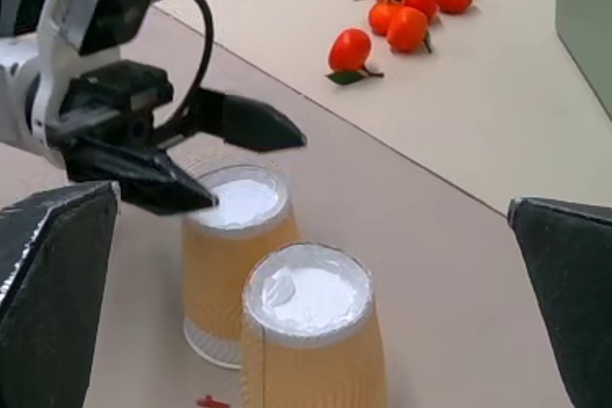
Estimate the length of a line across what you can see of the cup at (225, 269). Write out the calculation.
Real size ~ 10.2 cm
Opposite edges: (196, 349), (263, 167)
Apparent size = sqrt((263 - 196)**2 + (349 - 167)**2) = 194 px
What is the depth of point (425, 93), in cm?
57.3
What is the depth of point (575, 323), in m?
0.083
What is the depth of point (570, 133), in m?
0.498
